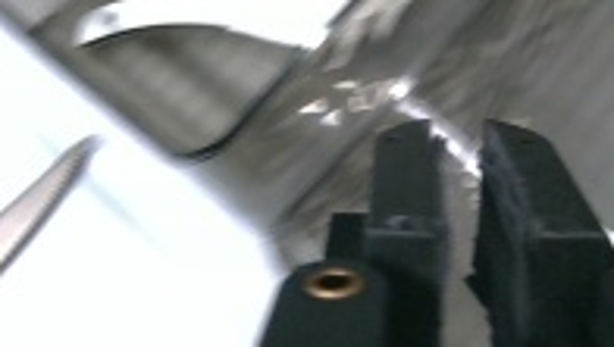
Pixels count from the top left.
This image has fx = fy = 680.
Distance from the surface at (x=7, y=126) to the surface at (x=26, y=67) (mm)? Measured in 3D, the distance from the surface at (x=26, y=67) to the surface at (x=7, y=126) is 27 millimetres.
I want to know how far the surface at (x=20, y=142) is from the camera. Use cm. In camera coordinates, the surface at (x=20, y=142) has a depth of 27.7 centimetres.
